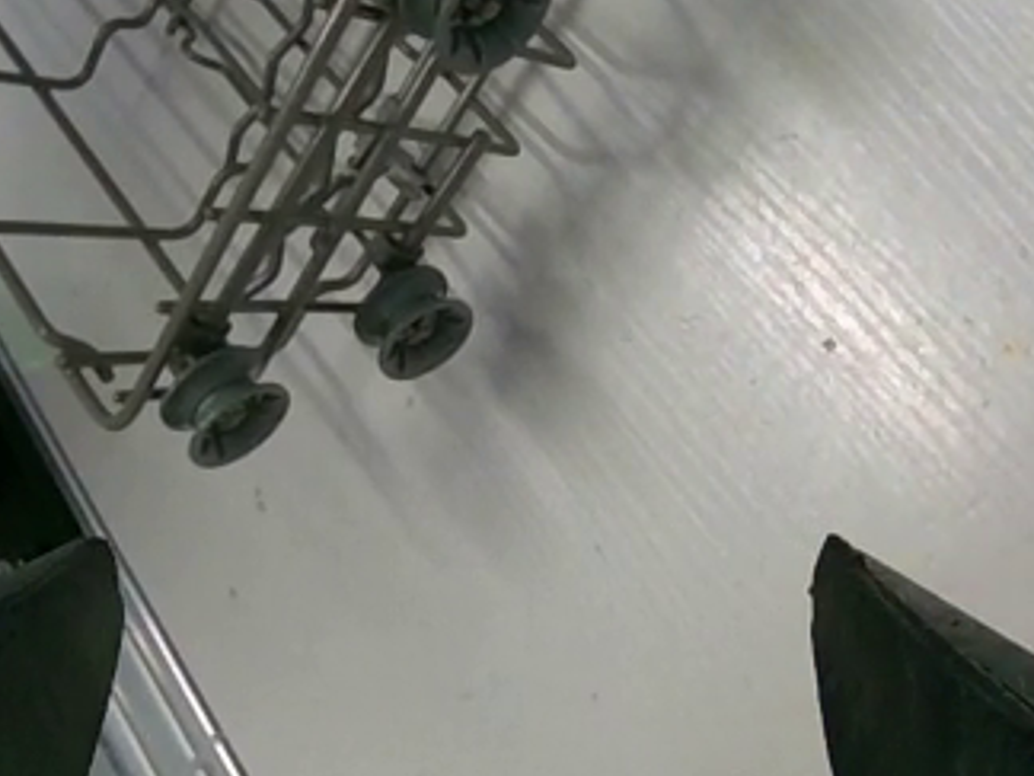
Find the distance between the small wheel at pixel column 410, row 320 and the camera. Answer in inches.
Answer: It's roughly 13.0 inches from the lens.
What's the actual width across the small wheel at pixel column 410, row 320 in inches?
Answer: Looks like 1.2 inches.
